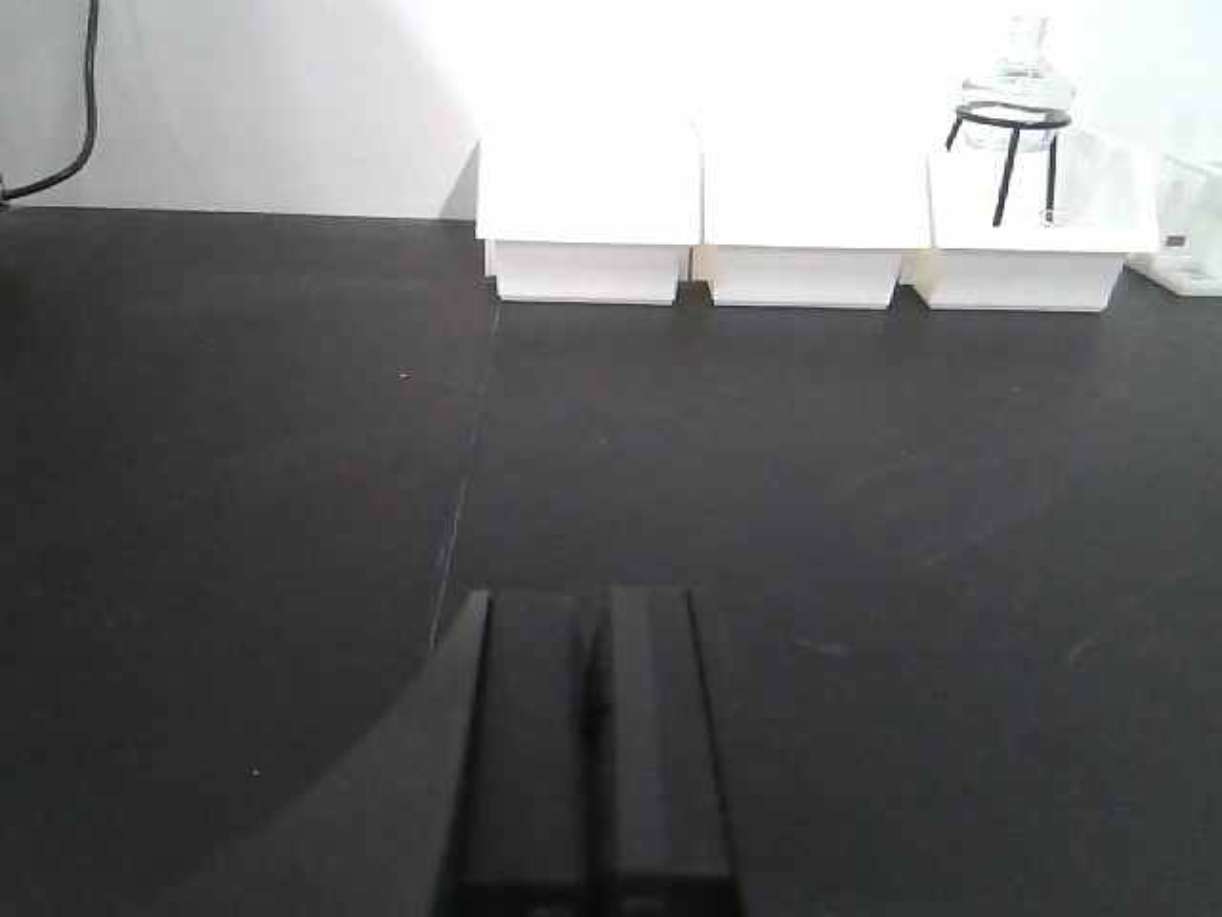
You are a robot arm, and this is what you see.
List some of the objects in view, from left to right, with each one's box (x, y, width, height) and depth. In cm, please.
- white plastic bin: [911, 128, 248, 183]; 68.7 cm
- black metal tripod stand: [945, 99, 126, 128]; 65.4 cm
- clear glass bottle: [962, 15, 113, 136]; 66.5 cm

